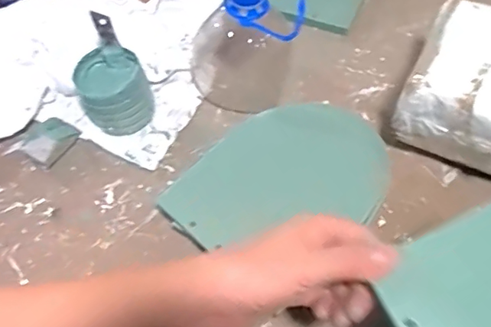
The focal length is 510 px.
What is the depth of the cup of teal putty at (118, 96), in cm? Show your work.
Edge pixels: (114, 45), (115, 136)
Real size: about 9.0 cm
Apparent size = sqrt((115 - 114)^2 + (136 - 45)^2) = 91 px
Distance = focal length * real size / apparent size = 510 * 9.0 / 91 = 50.4 cm
